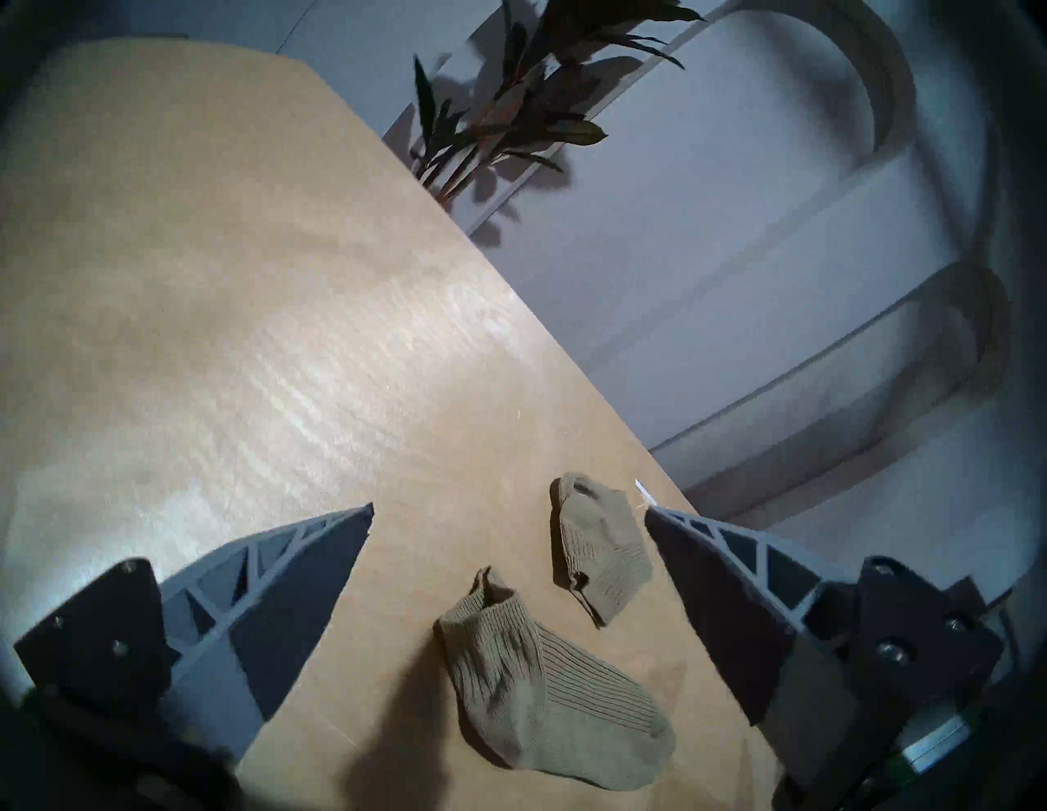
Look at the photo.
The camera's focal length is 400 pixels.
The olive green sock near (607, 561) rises 25 mm from the tabletop.
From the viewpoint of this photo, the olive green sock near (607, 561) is 281 mm away.
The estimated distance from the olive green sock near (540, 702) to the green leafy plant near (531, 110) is 1529 mm.
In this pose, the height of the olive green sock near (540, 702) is 33 mm.
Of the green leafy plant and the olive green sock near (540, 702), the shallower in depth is the olive green sock.
